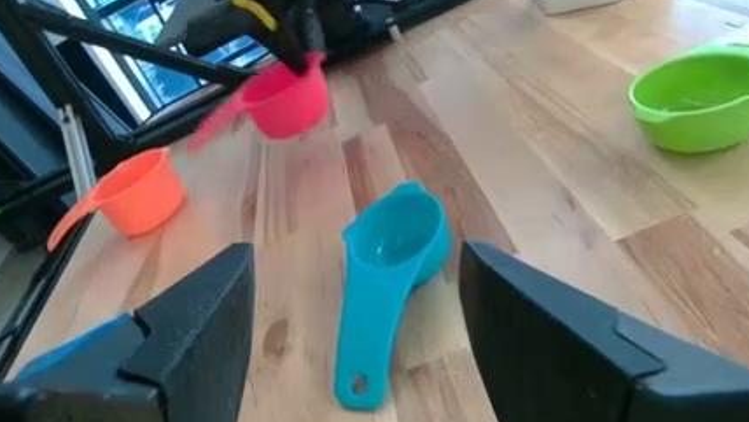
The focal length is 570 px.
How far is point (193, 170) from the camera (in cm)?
64.9
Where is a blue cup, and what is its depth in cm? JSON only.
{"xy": [398, 235], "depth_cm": 35.2}
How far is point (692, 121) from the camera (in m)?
0.293
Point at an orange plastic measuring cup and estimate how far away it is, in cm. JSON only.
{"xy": [137, 195], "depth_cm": 54.2}
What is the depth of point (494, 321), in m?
0.091
